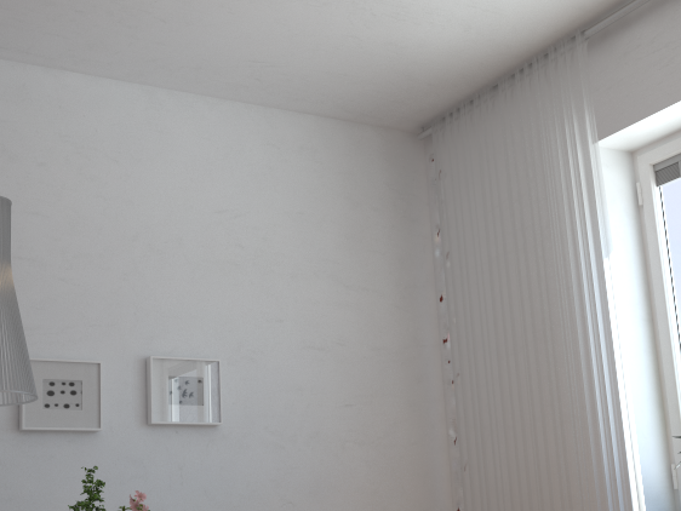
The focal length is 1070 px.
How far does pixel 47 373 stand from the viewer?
13.2 feet

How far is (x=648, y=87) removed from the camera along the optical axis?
4.13 meters

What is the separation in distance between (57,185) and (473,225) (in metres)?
1.81

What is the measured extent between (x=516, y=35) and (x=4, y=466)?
8.60 ft

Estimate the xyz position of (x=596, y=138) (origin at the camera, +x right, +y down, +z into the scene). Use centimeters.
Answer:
(99, -45, 424)

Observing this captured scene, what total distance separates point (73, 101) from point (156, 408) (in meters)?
1.32

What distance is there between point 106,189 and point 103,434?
1010mm

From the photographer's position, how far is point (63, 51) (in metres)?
4.30

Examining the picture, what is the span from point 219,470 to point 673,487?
1.78m

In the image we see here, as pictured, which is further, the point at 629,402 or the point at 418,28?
the point at 418,28

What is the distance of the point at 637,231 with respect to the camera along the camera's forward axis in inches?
172

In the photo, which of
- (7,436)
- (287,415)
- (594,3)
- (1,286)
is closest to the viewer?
(1,286)

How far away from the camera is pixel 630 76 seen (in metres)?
4.22

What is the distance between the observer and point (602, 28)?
429cm

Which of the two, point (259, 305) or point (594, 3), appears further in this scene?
point (259, 305)

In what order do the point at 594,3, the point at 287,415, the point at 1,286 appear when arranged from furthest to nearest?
the point at 287,415
the point at 594,3
the point at 1,286

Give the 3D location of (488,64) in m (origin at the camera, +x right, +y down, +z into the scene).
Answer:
(0.63, -0.81, 4.67)

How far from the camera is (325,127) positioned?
16.7 ft

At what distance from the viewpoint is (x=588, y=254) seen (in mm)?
4212

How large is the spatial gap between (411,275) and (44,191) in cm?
177

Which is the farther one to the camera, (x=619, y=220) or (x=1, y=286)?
(x=619, y=220)

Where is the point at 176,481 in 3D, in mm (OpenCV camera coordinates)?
(-656, 903, 4230)

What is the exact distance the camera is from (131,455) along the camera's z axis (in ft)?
13.7
